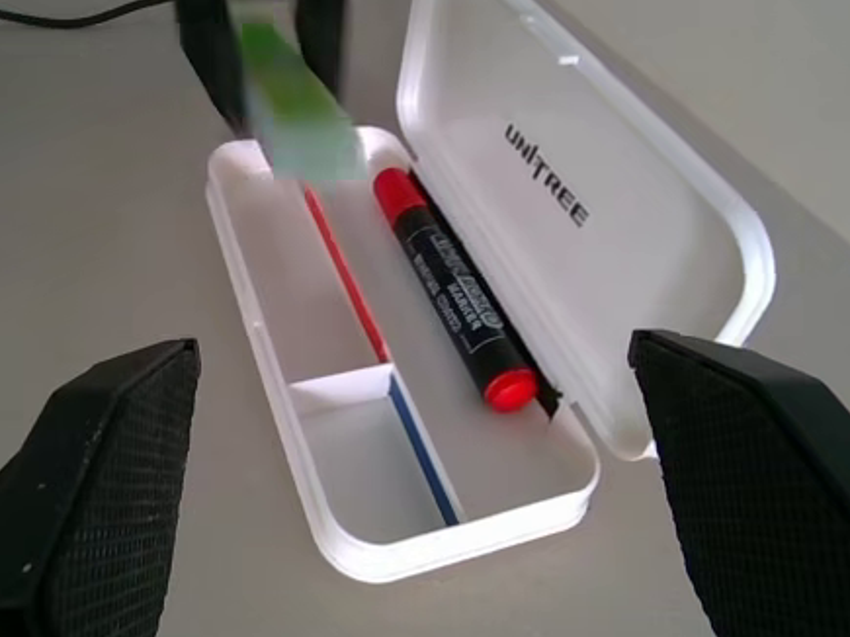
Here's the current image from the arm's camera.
(1) Edge to edge, how wide is the green highlighter?
Solution: About 0.026 m.
